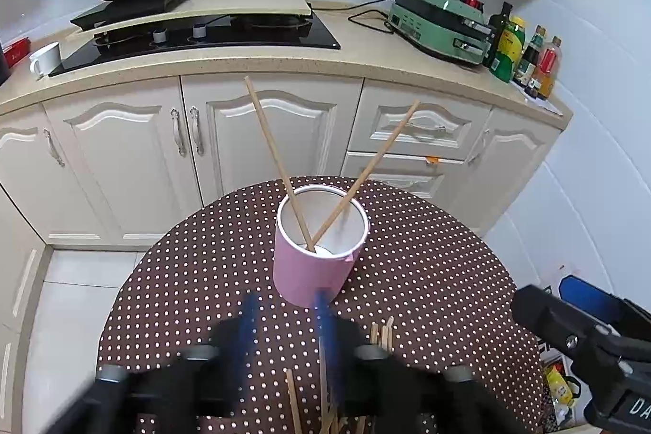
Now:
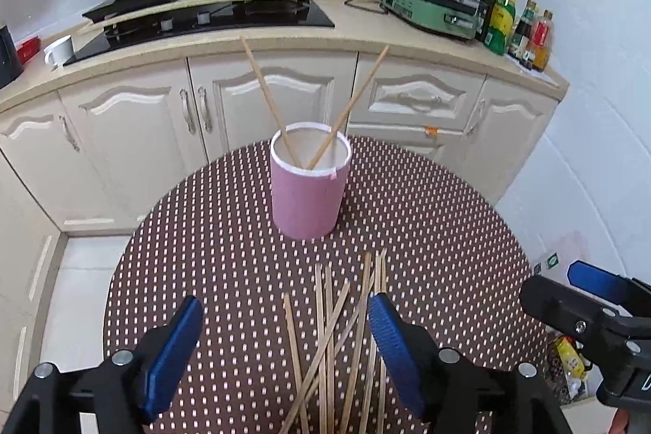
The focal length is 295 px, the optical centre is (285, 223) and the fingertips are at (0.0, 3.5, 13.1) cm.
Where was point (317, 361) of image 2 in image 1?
out of view
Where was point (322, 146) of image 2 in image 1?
[332, 215]
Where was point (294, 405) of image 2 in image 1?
out of view
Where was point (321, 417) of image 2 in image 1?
out of view
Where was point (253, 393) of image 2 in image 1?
out of view
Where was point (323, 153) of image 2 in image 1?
[333, 221]
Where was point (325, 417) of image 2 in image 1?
out of view
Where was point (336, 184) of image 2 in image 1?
[348, 263]
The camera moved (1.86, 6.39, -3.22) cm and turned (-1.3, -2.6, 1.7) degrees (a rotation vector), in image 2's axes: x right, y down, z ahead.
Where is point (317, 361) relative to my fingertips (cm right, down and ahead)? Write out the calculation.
In image 1: out of view, so can't triangulate
Depth by eye ≈ 24.8 cm
Right of the camera ≈ 3.0 cm
Down from the camera ≈ 12.7 cm
Offset = (right, down, depth) - fingertips = (3.0, 12.7, 24.8) - (0.0, 3.5, 13.1) = (3.0, 9.2, 11.7) cm
Between the fingers? no
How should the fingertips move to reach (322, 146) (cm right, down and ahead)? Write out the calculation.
In image 1: (332, 215)
Lens distortion: small
Without the rotation = (332, 215) rotated by (1.3, 2.6, -1.7) degrees = (346, 207)
Disparity in y = 207 - 146 = 61 px
Pixels from centre = 207 - 223 = -16 px
Depth = (focal length · move down - pixels from centre · move ahead) / disparity = (295 · 6.39 - (-16) · (-3.22)) / 61 = (1885.05 - 51.52) / 61 = 1833.53 / 61 = 30.1 cm
Right of the camera ≈ 3.9 cm
Down from the camera ≈ -8.1 cm
Offset = (right, down, depth) - fingertips = (3.9, -8.1, 30.1) - (0.0, 3.5, 13.1) = (3.9, -11.6, 17.0) cm
Between the fingers? no
